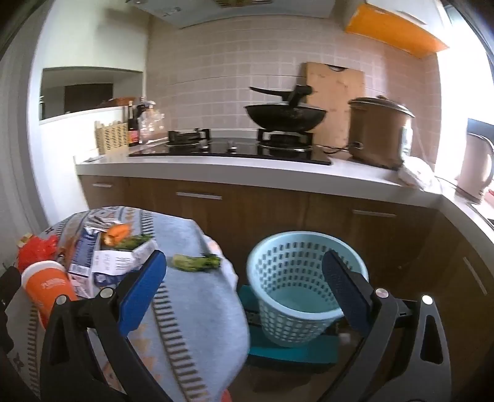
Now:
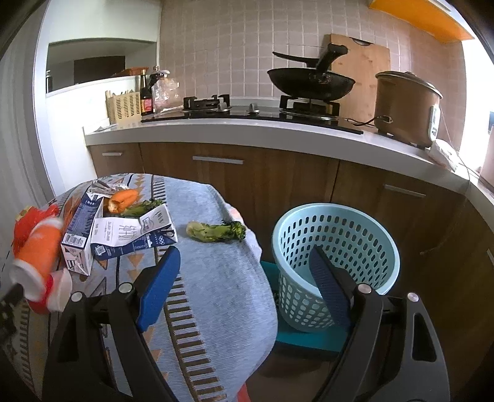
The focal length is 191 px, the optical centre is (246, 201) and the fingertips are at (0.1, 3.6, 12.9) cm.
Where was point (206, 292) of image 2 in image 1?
[190, 311]
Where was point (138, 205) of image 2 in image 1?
[130, 238]
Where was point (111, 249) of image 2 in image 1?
[110, 277]
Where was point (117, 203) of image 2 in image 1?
[112, 237]
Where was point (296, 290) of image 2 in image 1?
[271, 310]
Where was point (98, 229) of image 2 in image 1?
[98, 260]
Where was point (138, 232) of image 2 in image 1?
[132, 263]
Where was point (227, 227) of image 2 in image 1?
[206, 259]
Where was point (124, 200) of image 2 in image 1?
[118, 235]
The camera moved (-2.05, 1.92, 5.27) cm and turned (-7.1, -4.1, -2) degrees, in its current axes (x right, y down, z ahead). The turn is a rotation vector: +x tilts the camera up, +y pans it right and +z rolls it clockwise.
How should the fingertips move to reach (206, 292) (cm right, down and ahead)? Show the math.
In image 1: (190, 311)
Lens distortion: too large to triangulate
Depth ≈ 19.5 cm
Right of the camera ≈ -4.5 cm
Down from the camera ≈ 10.3 cm
Offset = (right, down, depth) - fingertips = (-4.5, 10.3, 19.5) - (0.1, 3.6, 12.9) = (-4.6, 6.7, 6.6) cm
Would closing now pinch that exact spot? no
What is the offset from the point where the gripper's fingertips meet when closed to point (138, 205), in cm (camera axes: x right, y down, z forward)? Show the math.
In image 1: (130, 238)
Lens distortion: too large to triangulate
Depth ≈ 29.9 cm
Right of the camera ≈ -19.0 cm
Down from the camera ≈ 0.7 cm
Offset = (right, down, depth) - fingertips = (-19.0, 0.7, 29.9) - (0.1, 3.6, 12.9) = (-19.1, -2.9, 17.0) cm
Would closing now pinch that exact spot? no
